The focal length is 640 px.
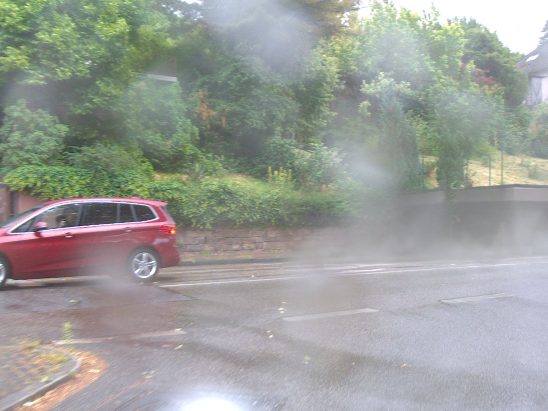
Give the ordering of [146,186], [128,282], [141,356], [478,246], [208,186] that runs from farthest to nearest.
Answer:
[478,246] > [208,186] > [146,186] > [128,282] > [141,356]

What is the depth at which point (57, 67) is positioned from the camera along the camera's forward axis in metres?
20.3

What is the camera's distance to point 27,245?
11.3 meters

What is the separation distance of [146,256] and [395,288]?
15.5 ft

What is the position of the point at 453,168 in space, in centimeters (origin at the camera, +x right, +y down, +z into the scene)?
(800, -156, 2873)

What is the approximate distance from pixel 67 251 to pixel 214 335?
17.3 ft

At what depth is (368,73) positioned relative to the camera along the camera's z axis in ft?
150

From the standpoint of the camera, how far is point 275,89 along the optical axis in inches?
1098

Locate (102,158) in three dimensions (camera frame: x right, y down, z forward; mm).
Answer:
(-5224, -1363, 19523)

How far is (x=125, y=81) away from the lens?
2239cm

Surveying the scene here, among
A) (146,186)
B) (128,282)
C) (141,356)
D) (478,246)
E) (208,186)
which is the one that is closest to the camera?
(141,356)

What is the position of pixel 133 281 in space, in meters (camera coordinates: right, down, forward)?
(-2.77, 1.42, 12.63)

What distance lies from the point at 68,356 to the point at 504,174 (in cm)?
3840

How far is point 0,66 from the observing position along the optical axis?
2051 centimetres

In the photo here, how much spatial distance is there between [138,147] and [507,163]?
30504 millimetres

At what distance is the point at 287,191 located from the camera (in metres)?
23.1

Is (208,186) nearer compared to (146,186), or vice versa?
(146,186)

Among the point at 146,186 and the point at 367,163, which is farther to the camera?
the point at 367,163

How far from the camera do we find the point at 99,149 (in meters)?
19.9

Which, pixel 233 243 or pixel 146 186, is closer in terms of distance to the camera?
pixel 146 186

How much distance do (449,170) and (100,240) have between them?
20.0 meters

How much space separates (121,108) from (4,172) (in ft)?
14.1

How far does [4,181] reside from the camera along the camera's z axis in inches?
777
